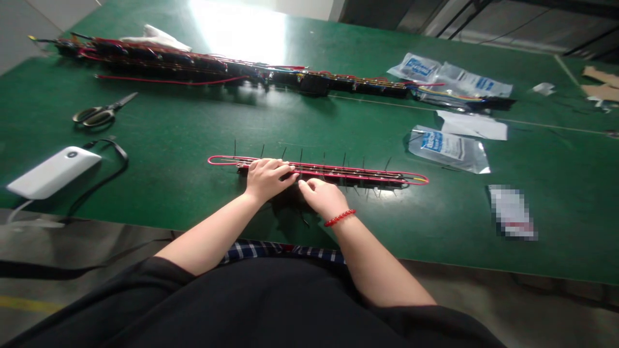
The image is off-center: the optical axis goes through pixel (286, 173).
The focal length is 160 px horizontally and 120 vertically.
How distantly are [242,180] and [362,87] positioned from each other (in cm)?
57.2

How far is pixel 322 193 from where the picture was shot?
291 millimetres

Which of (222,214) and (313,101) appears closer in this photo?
(222,214)

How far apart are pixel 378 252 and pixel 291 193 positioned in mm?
210

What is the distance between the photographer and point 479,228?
1.224ft

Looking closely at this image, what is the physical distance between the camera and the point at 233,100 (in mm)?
507

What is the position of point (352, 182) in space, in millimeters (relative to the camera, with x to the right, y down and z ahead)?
(168, 31, 396)

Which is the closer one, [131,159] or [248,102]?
[131,159]

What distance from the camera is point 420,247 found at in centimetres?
34.9

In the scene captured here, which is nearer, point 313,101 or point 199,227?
point 199,227

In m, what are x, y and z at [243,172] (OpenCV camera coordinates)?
(-0.107, -0.002, 0.382)

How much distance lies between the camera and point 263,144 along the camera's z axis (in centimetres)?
42.7

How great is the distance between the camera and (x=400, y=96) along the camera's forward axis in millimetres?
550

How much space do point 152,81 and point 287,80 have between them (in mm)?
442

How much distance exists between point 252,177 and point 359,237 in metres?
0.24

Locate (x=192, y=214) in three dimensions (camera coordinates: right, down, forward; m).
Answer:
(-0.219, 0.127, 0.358)

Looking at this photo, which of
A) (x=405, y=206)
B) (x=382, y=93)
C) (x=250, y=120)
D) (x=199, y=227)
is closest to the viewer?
(x=199, y=227)

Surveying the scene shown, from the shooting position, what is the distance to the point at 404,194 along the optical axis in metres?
0.40

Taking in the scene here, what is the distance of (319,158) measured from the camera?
0.42 meters

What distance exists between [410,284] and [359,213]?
0.559ft

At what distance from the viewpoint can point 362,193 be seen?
0.39 meters

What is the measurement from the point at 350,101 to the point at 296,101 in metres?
0.19

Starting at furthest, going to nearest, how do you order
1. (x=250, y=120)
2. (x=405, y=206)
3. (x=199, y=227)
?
(x=250, y=120), (x=405, y=206), (x=199, y=227)
